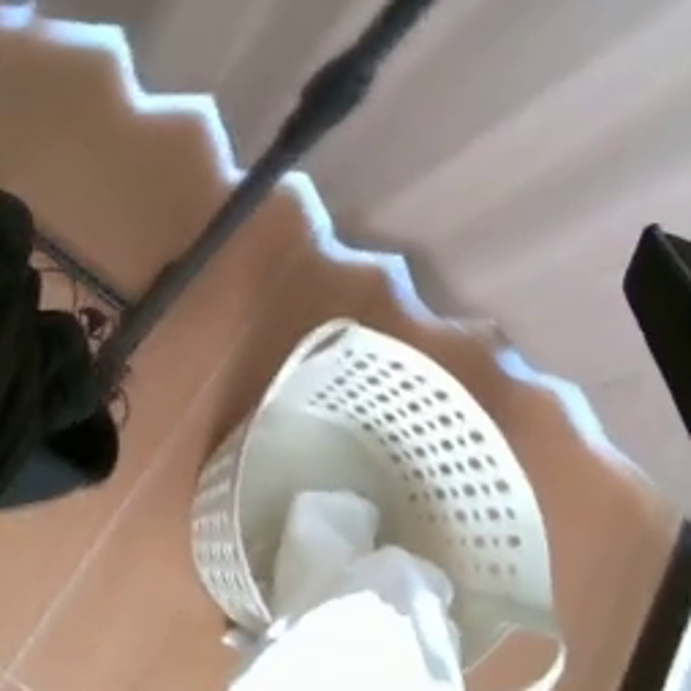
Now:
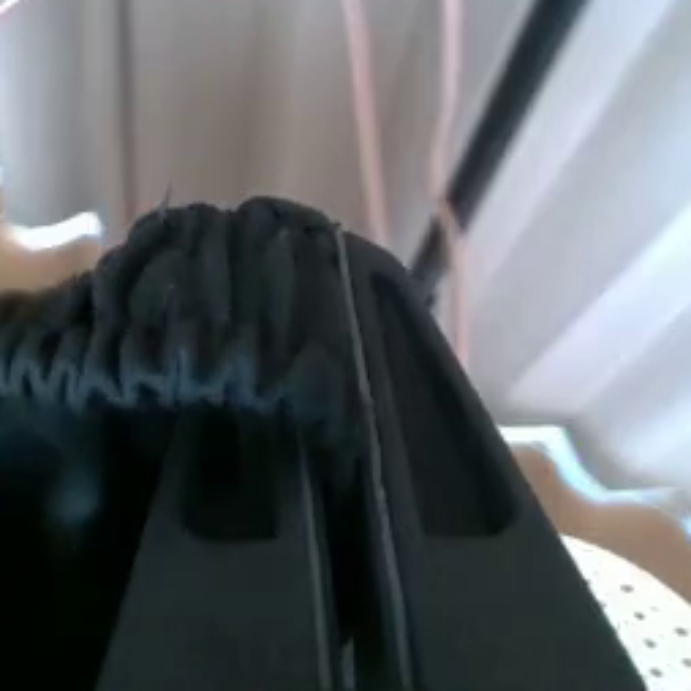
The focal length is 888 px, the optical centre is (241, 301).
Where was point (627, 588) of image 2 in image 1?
[441, 396]
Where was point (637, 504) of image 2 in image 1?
[460, 332]
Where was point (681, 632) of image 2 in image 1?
[478, 438]
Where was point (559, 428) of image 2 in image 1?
[401, 256]
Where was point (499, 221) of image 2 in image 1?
[413, 37]
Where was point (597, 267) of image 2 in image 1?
[492, 102]
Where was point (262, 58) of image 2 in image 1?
out of view
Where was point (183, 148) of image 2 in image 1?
out of view
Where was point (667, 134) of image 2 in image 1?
out of view
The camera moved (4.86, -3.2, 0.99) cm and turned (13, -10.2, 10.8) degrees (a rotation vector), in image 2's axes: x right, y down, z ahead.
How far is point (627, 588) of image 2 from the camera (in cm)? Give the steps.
Same point in image 1: (441, 396)
Lens distortion: small
Without the rotation = (441, 396) rotated by (-13, 10.2, -10.8) degrees = (667, 560)
Parallax in x = 667 - 627 = 40 px
Pixels from centre = 667 - 241 = 426 px
Depth = (focal length * move right - pixels from centre * move ahead) / parallax = (888 * 4.86 - 426 * 0.99) / 40 = (4315.68 - 421.74) / 40 = 3893.94 / 40 = 97.3 cm
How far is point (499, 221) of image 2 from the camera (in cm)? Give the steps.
Same point in image 1: (413, 37)
Lens distortion: small
Without the rotation = (413, 37) rotated by (-13, 10.2, -10.8) degrees = (537, 196)
Parallax in x = 537 - 499 = 38 px
Pixels from centre = 537 - 241 = 296 px
Depth = (focal length * move right - pixels from centre * move ahead) / parallax = (888 * 4.86 - 296 * 0.99) / 38 = (4315.68 - 293.04) / 38 = 4022.64 / 38 = 105.9 cm
